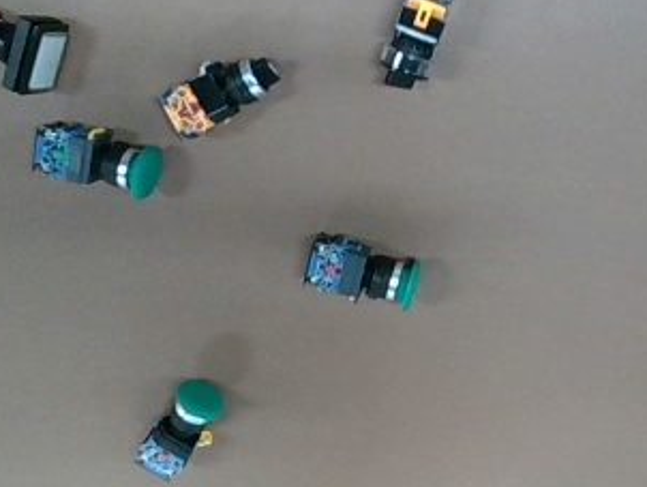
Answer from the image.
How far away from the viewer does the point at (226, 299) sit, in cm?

~64.4 centimetres

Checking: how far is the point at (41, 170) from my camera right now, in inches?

~23.9 inches

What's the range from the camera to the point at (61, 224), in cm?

~64.7 centimetres

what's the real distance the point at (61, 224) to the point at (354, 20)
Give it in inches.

~10.4 inches

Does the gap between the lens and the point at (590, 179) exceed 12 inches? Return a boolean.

true

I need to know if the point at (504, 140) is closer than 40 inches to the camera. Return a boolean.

true

